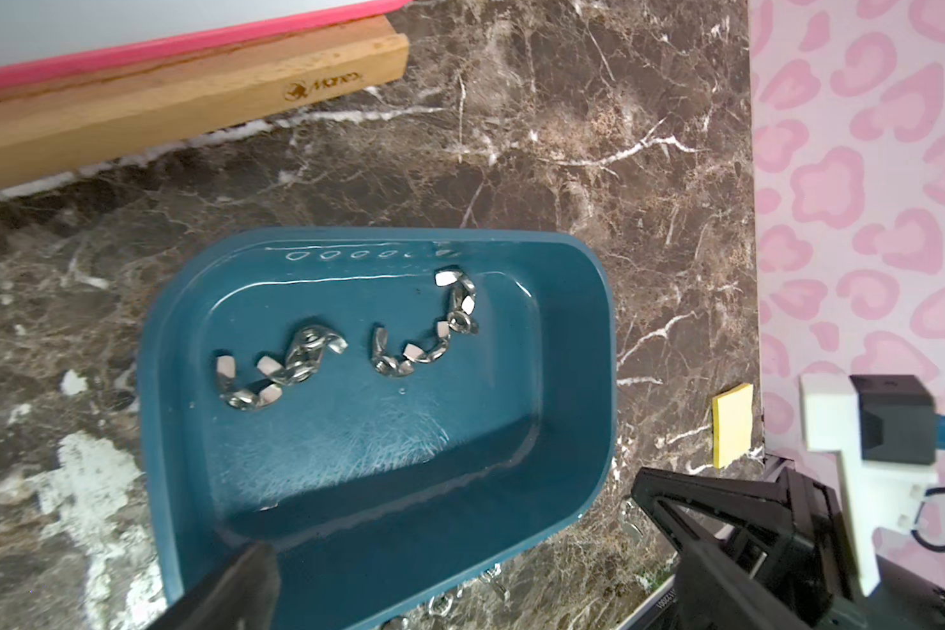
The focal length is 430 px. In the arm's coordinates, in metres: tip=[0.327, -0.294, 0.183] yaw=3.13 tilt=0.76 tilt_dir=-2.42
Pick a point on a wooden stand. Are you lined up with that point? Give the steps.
Wooden stand: pixel (140, 107)
Spot straight below the gripper: (297, 427)
Gap right in the image ~ -0.064 m
Gap up in the image ~ 0.118 m
Image right, in the arm's axes = (cos(yaw), sin(yaw)) = (cos(3.13), sin(3.13)) = (-1.000, 0.012)
Image up, in the arm's axes = (-sin(yaw), cos(yaw)) = (-0.012, -1.000)
Move = gap right * image right + gap up * image up = -0.064 * (-1.000, 0.012) + 0.118 * (-0.012, -1.000) = (0.063, -0.119) m
Goal = tip + move = (0.327, -0.294) + (0.063, -0.119) = (0.390, -0.413) m
Distance to move = sqrt(0.063**2 + (-0.119)**2) = 0.135 m
Lined up (within 0.02 m)? 0.135 >= 0.02, so no
